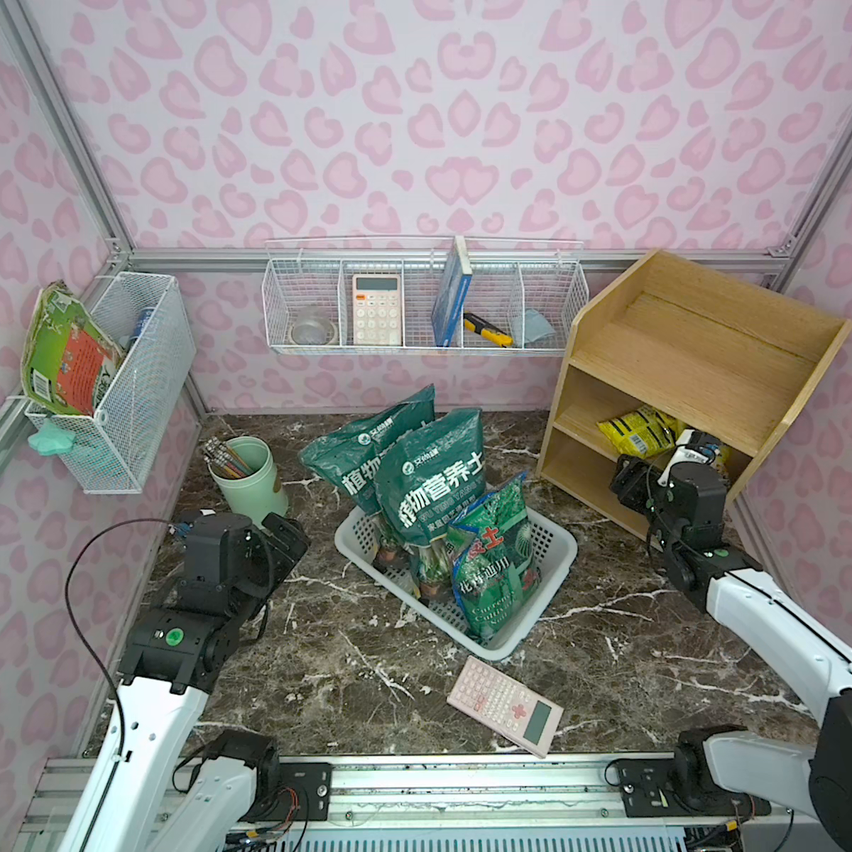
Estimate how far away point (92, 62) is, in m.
0.755
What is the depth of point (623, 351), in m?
0.869
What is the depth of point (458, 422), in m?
0.780
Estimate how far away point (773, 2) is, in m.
0.715
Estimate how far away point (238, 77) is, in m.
0.778
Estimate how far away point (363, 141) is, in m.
0.847
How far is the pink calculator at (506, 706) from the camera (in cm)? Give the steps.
Edges: (492, 729), (521, 682)
Actual size ≈ 8.0 cm
Size in the image = sqrt((521 - 492)^2 + (729 - 682)^2) = 55 px
Focal length ≈ 530 px
Depth = focal length * actual size / size in the image = 530 * 8.0 / 55 = 77.1 cm
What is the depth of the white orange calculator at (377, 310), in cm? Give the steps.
Edges: (377, 273), (377, 346)
Actual size ≈ 12.9 cm
Size in the image = 346 - 273 = 73 px
Depth = focal length * actual size / size in the image = 530 * 12.9 / 73 = 93.7 cm
